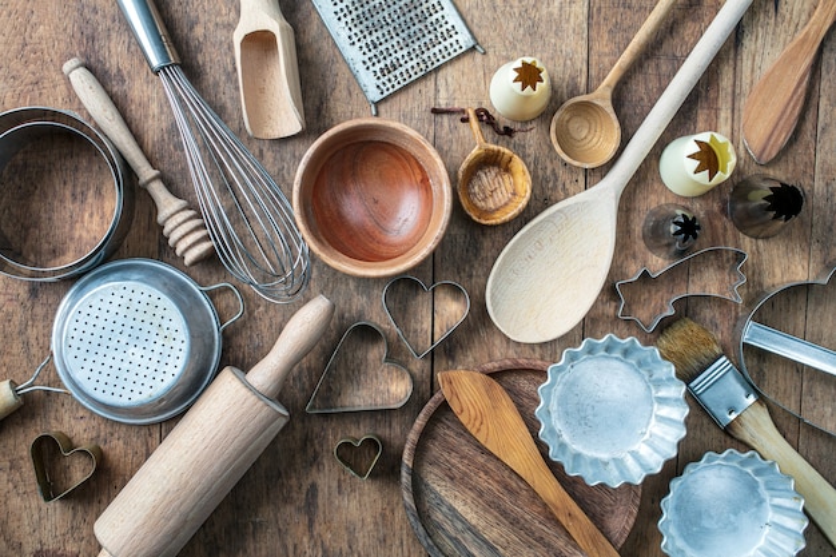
Does the small wooden bowl seen at (371, 198) measure less than 8.4 inches from side to side?
=> yes
Would the perforated strainer bowl seen at (138, 341) go between two walls 3 inches apart?
=> no
How long is it, the whisk wire loop? Tell me briefly.
=> Approximately 6.9 inches.
How far does the wooden honey dipper extend at its longest? Tell me briefly.
=> I'd say 6.1 inches.
teleop here, will the whisk wire loop fit between the pads at 3 inches open?
=> yes
dist the perforated strainer bowl seen at (138, 341) to the wooden honey dipper seen at (148, 178)? Tell me briefly.
=> Best guess: 4.2 inches.
